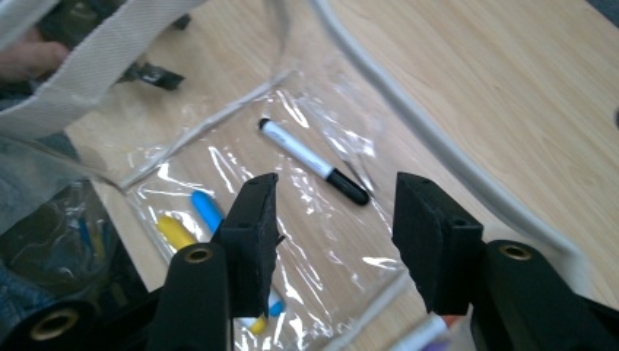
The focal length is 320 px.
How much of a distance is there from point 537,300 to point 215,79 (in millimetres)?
350

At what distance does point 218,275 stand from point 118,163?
30.7 centimetres

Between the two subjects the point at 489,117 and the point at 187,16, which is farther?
the point at 187,16

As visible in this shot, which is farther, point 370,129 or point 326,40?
point 326,40

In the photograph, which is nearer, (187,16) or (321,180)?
(321,180)

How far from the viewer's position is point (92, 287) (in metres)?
0.299

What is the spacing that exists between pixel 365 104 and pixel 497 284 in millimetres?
301

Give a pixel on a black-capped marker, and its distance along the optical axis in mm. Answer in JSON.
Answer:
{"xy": [313, 160], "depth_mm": 309}

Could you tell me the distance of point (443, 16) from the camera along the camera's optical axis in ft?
1.262

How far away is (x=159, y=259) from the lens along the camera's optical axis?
290mm

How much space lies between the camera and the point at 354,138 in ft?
1.089

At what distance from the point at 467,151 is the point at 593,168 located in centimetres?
13.4

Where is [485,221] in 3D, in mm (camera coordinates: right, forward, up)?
(174, 311, -46)

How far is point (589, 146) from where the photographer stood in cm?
33.9

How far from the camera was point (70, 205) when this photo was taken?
0.314 metres

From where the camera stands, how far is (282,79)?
34.9 cm

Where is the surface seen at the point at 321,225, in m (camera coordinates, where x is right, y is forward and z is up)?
(0.012, 0.303, -0.048)

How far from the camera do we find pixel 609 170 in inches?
13.06
